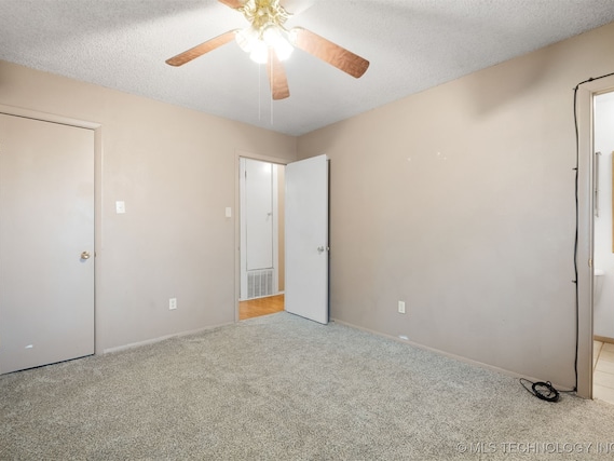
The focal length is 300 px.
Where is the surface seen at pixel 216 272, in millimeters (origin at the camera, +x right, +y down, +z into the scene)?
(-1043, 484, 3516)

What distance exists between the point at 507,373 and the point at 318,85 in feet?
9.33

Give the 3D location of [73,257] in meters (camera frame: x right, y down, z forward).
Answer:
(-2.03, 0.23, 2.66)

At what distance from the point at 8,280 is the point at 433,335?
3567mm

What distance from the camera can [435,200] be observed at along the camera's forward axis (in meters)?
2.79

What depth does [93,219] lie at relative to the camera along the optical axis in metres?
2.75

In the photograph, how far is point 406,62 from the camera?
2.36 m

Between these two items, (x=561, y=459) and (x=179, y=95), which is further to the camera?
(x=179, y=95)

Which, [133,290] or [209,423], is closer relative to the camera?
[209,423]

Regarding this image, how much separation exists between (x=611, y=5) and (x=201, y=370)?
12.0ft

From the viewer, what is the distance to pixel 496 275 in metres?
2.42

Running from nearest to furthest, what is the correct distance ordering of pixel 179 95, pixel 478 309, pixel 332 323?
1. pixel 478 309
2. pixel 179 95
3. pixel 332 323

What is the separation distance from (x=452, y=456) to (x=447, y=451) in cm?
3

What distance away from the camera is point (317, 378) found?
233 cm

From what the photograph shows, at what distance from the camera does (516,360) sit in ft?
7.60

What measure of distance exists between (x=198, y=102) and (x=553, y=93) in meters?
3.05

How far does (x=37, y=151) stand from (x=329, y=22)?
8.22 ft

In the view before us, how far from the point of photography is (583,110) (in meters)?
2.01

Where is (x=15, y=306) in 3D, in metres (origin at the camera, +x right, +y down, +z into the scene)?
(-2.29, 0.59, 2.41)

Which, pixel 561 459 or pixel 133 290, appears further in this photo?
pixel 133 290

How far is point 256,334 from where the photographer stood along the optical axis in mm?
3301

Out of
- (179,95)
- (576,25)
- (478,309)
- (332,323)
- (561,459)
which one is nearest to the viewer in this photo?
(561,459)

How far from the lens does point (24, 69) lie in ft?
8.01
